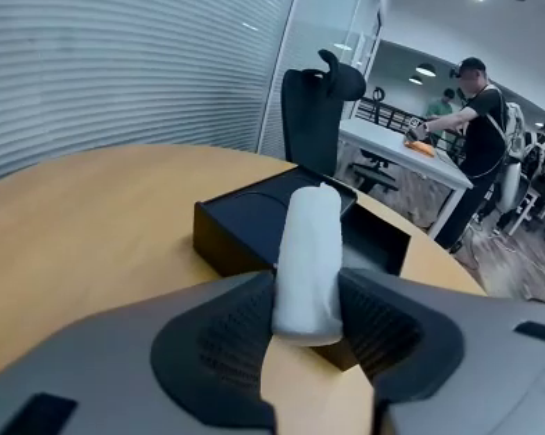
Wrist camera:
quick check: the black box at [236, 227] or the small white roll at [311, 259] closer to cam?
(A) the small white roll
(B) the black box
=> (A) the small white roll
I want the depth gap: how far behind the point at [336, 284] is the point at [321, 63]?
(A) 1132 mm
(B) 791 mm
(C) 386 mm
(D) 553 mm
=> (A) 1132 mm
The point at [308, 151]: more than 2000 mm from the lens or not?
(A) Yes
(B) No
=> (B) No
please estimate depth for the point at [264, 35]
(A) 1372 mm
(B) 674 mm
(C) 2791 mm
=> (B) 674 mm
So is the point at [278, 129] further from the camera than 2000 mm, would you say?
(A) No
(B) Yes
=> (A) No
How far into the scene is the point at [124, 143], counting from the camera?
(A) 818 mm
(B) 508 mm
=> (B) 508 mm
